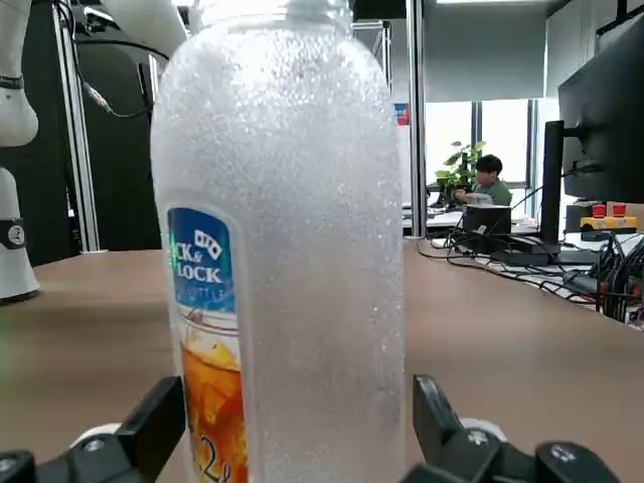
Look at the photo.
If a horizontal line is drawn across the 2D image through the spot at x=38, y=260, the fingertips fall below it.
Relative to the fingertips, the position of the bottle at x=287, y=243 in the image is higher.
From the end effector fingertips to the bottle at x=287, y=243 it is 6.9 cm.
